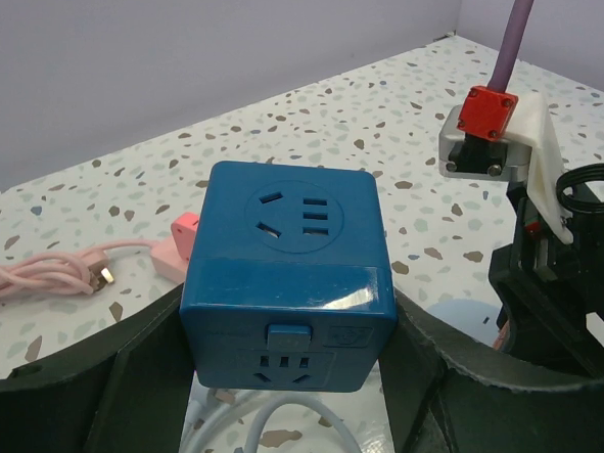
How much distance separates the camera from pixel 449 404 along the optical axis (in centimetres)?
6.9

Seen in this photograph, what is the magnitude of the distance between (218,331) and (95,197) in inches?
18.61

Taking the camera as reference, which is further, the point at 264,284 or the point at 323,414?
the point at 323,414

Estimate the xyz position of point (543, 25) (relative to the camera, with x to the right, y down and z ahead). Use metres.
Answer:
(0.423, -0.353, 0.678)

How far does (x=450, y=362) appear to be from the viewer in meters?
0.07

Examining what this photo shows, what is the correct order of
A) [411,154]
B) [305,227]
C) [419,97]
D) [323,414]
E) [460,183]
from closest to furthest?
[305,227] → [323,414] → [460,183] → [411,154] → [419,97]

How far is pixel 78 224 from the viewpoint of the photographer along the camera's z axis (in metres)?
0.48

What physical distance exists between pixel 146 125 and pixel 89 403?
0.61m

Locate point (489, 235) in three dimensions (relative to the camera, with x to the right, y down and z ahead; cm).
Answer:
(20.0, 1.0, 41.9)

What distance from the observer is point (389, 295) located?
0.353 feet

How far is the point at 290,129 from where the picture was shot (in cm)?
59.1

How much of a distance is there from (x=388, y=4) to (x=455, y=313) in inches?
24.05

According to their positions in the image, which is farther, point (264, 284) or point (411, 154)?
point (411, 154)

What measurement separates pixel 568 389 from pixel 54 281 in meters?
0.43

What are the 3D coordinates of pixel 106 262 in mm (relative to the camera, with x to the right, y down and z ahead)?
(-200, 37, 411)

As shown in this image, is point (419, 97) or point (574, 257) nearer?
point (574, 257)

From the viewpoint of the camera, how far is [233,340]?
0.11 meters

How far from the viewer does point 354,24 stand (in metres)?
0.70

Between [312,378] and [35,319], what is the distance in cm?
36.7

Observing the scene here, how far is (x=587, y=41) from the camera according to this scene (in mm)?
628

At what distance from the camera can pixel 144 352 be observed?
9.2cm

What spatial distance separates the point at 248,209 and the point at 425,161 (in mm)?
439

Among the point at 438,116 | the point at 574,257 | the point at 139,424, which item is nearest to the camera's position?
the point at 139,424
